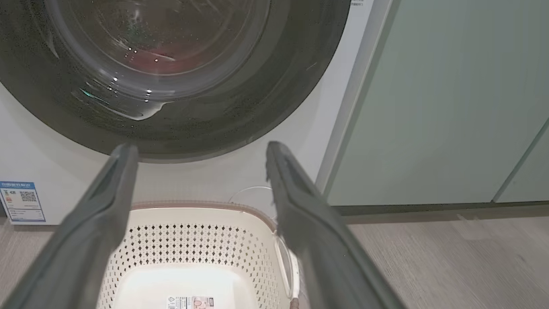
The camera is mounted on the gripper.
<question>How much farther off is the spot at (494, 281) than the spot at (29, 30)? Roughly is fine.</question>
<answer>Roughly 42 centimeters.</answer>
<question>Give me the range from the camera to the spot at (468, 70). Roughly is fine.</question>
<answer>Roughly 59 centimeters.</answer>
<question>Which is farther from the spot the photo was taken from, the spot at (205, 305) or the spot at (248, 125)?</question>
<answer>The spot at (205, 305).</answer>
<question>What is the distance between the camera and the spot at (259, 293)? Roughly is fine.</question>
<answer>Roughly 61 centimeters.</answer>
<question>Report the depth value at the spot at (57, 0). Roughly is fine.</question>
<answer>Roughly 37 centimeters.</answer>
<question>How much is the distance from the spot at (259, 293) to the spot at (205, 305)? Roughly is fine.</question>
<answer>Roughly 10 centimeters.</answer>
